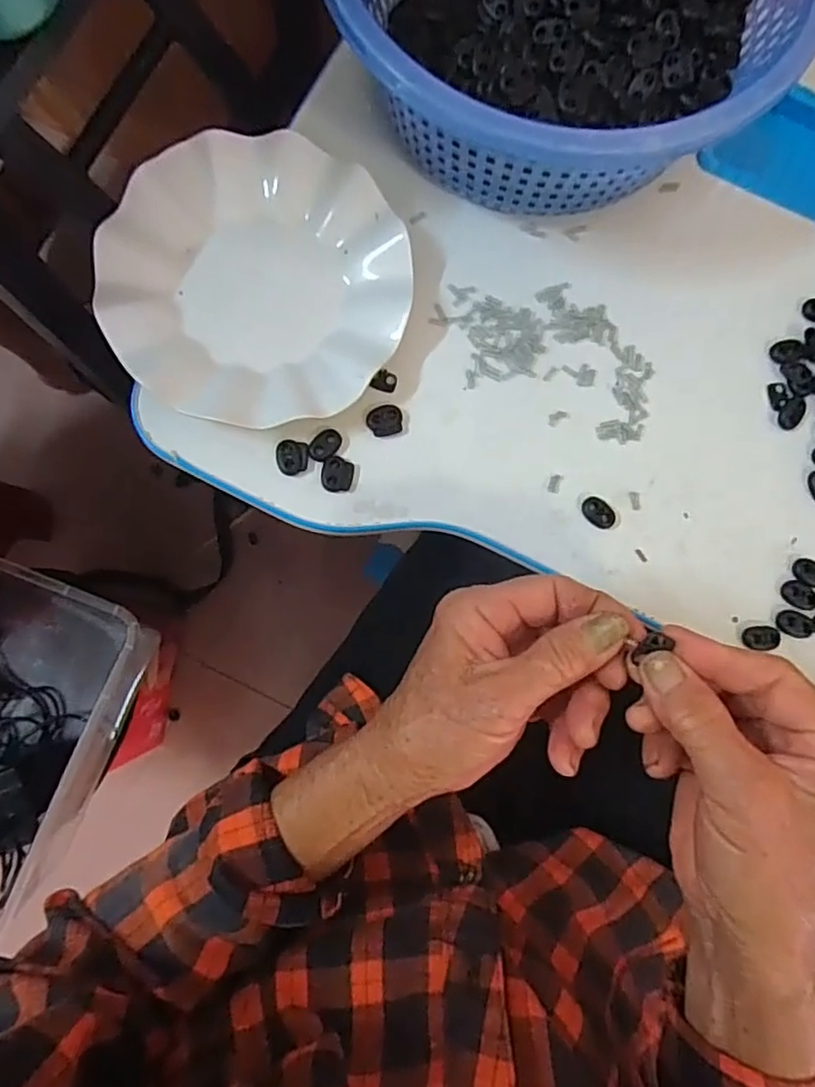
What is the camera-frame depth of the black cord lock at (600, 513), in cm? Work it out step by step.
Edges: (583, 500), (613, 527)
Actual size across the view: about 2.4 cm
Size in pixels = sqrt((613 - 583)^2 + (527 - 500)^2) = 40 px
Focal length: about 630 px
Distance from the camera = focal length * actual size / size in pixels = 630 * 2.4 / 40 = 37.8 cm
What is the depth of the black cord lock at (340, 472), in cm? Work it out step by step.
Edges: (337, 456), (337, 493)
Actual size across the view: about 2.3 cm
Size in pixels = 493 - 456 = 37 px
Distance from the camera = focal length * actual size / size in pixels = 630 * 2.3 / 37 = 39.2 cm
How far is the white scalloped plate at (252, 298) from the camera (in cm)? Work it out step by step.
Edges: (94, 284), (414, 284)
Actual size across the view: about 19.4 cm
Size in pixels = 414 - 94 = 320 px
Distance from the camera = focal length * actual size / size in pixels = 630 * 19.4 / 320 = 38.2 cm
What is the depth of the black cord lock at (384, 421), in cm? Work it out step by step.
Edges: (365, 421), (402, 421)
Actual size across the view: about 2.3 cm
Size in pixels = 402 - 365 = 37 px
Distance from the camera = focal length * actual size / size in pixels = 630 * 2.3 / 37 = 39.2 cm
